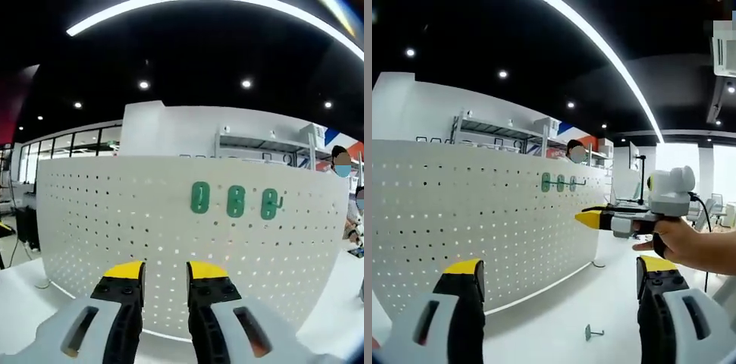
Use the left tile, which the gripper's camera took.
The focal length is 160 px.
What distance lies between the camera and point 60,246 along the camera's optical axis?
277 millimetres

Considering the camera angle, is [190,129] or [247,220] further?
[190,129]

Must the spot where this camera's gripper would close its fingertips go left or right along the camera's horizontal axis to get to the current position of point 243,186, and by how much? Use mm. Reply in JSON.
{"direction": "right", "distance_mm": 89}

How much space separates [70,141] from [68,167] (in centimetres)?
470.3

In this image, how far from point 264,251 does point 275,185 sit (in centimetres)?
10.1

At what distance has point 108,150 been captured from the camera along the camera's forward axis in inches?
136.73

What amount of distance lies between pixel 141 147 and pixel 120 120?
1476 millimetres

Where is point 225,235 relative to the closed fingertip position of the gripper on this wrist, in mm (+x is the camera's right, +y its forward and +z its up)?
(66, 91, -16)

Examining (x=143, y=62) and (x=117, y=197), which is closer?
(x=117, y=197)

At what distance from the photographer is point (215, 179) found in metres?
0.222

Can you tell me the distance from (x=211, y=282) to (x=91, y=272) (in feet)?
0.999

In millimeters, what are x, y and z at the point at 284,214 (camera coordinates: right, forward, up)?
(156, 202, -46)

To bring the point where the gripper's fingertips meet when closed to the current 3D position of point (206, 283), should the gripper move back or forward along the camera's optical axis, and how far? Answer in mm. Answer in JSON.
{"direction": "back", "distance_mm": 52}

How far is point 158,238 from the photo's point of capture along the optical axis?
0.769ft

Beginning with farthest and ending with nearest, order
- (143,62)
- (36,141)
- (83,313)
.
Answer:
(36,141) → (143,62) → (83,313)

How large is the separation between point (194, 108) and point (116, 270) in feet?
9.903

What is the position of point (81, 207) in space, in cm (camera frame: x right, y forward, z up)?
(-19.3, 26.3, -4.8)

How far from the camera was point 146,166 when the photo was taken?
240 mm

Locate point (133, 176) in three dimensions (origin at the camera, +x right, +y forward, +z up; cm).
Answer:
(-7.5, 24.4, 0.9)

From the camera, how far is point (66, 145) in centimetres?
377.9

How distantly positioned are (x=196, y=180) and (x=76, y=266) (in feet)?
1.052

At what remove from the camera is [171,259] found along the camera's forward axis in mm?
230

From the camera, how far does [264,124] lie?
2.533 metres

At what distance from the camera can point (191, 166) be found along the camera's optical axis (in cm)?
22.8

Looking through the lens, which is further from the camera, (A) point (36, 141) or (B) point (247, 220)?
(A) point (36, 141)

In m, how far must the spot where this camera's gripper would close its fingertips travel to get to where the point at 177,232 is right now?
0.104

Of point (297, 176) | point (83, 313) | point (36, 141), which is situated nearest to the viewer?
point (83, 313)
